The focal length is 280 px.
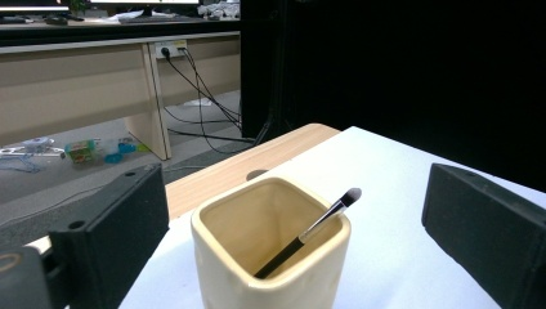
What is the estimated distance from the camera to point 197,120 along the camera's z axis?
220.1 cm

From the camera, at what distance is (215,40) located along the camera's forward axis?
158.5 cm

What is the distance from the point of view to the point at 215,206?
0.635 feet

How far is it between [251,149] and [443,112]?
823 millimetres

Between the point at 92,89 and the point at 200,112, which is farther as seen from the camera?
the point at 200,112

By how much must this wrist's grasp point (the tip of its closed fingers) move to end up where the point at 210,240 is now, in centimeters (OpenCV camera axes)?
(-4.6, 4.2, 4.8)

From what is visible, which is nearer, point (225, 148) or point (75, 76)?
point (75, 76)

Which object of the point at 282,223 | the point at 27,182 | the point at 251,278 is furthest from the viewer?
the point at 27,182

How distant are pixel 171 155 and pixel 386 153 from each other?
4.893 feet

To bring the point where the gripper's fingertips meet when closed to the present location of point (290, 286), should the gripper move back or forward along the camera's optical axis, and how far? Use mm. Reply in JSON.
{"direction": "forward", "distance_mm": 28}

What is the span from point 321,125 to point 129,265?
0.573 meters

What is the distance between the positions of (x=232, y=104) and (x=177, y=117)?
0.467m

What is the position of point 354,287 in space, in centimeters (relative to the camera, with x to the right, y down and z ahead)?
(7.7, 12.4, 26.0)

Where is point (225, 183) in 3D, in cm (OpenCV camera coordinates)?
(-7.3, 4.4, 43.3)

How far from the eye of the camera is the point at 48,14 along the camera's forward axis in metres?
1.348

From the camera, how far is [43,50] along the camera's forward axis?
1086 mm

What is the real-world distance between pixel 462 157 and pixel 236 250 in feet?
3.508

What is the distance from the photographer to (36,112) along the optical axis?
45.06 inches

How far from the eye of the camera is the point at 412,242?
312 mm

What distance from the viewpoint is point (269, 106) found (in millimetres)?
1492

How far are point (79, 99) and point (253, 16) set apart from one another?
2.837ft

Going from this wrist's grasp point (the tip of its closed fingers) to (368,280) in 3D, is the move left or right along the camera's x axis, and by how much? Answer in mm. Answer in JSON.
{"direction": "right", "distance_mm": 83}

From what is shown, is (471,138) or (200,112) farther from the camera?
(200,112)

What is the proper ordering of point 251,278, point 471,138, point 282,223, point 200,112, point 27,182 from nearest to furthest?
point 251,278
point 282,223
point 471,138
point 27,182
point 200,112

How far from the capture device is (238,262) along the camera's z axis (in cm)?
23.0

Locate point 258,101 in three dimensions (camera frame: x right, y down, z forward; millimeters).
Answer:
(-77, -283, 1471)

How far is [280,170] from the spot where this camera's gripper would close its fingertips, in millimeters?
319
